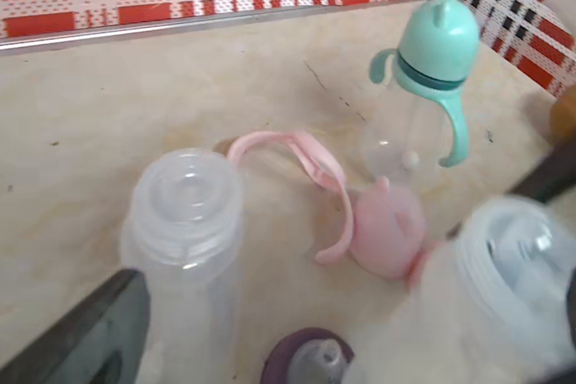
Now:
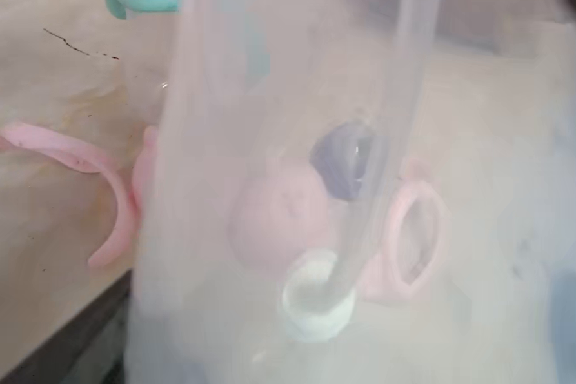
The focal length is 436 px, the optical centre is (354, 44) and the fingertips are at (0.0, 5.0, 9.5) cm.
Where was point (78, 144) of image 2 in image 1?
[337, 166]
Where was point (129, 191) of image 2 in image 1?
[354, 217]
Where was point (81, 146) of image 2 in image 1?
[338, 168]
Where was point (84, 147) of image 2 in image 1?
[339, 170]
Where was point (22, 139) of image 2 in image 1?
[308, 146]
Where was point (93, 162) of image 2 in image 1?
[341, 184]
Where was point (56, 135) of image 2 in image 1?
[327, 153]
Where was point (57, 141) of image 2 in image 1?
[328, 158]
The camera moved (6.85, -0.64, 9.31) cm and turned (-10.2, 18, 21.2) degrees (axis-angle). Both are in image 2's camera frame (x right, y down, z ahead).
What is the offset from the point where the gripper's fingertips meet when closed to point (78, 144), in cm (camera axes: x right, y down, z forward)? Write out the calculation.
In image 1: (337, 166)
Lens distortion: small
With the camera's turn undone = (337, 166) rotated by (10.2, -18, -21.2) degrees = (232, 114)
Parallax in x = 232 − 78 = 154 px
Pixels from centre = 232 − 354 = -122 px
Depth = (focal length × move right − pixels from centre × move ahead) ÷ parallax = (436 × 6.85 − (-122) × 9.31) ÷ 154 = (2986.6 − (-1135.82)) ÷ 154 = 4122.42 ÷ 154 = 26.8 cm
Right of the camera ≈ -17.1 cm
Down from the camera ≈ 5.8 cm
Offset = (right, down, depth) − fingertips = (-17.1, 5.8, 26.8) − (0.0, 5.0, 9.5) = (-17.1, 0.8, 17.3) cm
Between the fingers? no
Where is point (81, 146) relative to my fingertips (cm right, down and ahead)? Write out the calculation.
In image 1: (338, 168)
Lens distortion: small
With the camera's turn undone = (338, 168) rotated by (10.2, -18, -21.2) degrees = (234, 115)
Parallax in x = 234 − 81 = 153 px
Pixels from centre = 234 − 354 = -120 px
Depth = (focal length × move right − pixels from centre × move ahead) ÷ parallax = (436 × 6.85 − (-120) × 9.31) ÷ 153 = (2986.6 − (-1117.2)) ÷ 153 = 4103.8 ÷ 153 = 26.8 cm
Right of the camera ≈ -16.8 cm
Down from the camera ≈ 5.9 cm
Offset = (right, down, depth) − fingertips = (-16.8, 5.9, 26.8) − (0.0, 5.0, 9.5) = (-16.8, 0.9, 17.3) cm
Between the fingers? no
